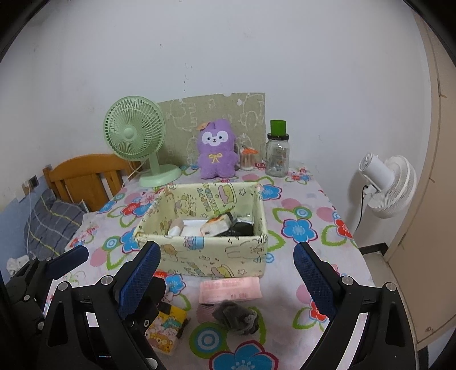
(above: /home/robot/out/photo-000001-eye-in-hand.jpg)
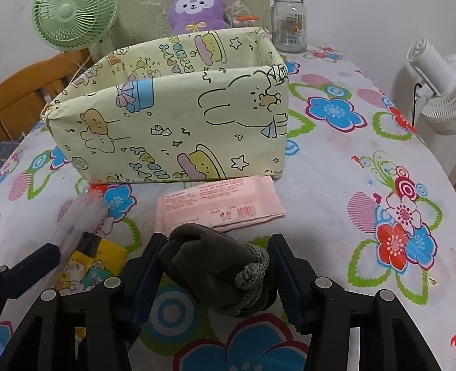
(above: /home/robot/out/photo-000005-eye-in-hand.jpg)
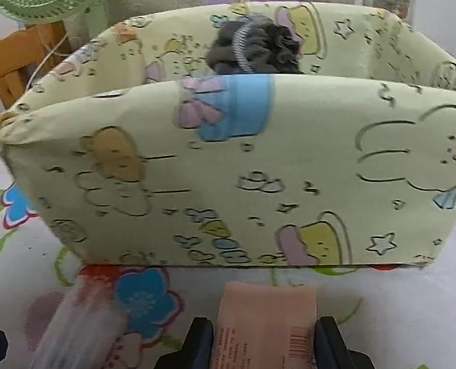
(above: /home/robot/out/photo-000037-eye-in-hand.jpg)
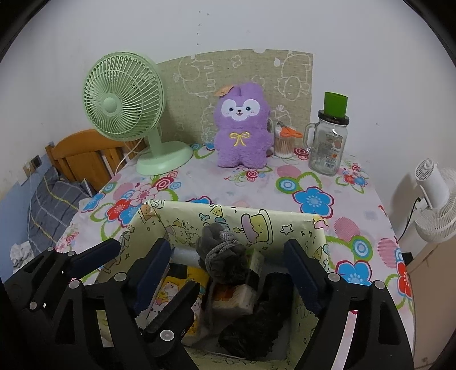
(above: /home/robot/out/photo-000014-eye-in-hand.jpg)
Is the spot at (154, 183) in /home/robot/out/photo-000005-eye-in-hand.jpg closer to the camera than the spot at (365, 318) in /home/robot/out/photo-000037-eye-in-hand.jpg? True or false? False.
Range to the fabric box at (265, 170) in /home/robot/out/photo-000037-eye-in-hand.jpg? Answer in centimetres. 10.7 cm.
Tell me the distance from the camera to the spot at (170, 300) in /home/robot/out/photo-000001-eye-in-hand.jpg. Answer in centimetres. 23.2 cm.
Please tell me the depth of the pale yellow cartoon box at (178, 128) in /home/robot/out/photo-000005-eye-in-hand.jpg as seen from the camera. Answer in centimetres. 14.7 cm.
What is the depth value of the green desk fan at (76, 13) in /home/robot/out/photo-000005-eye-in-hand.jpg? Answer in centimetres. 27.1 cm.
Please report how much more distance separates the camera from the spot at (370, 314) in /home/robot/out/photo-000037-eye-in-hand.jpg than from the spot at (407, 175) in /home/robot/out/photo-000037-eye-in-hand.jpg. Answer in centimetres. 2.6 cm.
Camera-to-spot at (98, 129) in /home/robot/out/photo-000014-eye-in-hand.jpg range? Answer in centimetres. 32.5 cm.
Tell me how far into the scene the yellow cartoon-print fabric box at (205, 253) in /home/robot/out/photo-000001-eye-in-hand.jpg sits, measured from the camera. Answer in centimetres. 23.0 cm.
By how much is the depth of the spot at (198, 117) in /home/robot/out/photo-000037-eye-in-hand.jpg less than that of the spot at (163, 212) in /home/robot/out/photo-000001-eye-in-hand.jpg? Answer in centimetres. 23.2 cm.
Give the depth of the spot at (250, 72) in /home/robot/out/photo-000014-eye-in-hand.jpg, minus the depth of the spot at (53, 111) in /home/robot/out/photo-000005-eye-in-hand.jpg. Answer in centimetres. 24.6 cm.
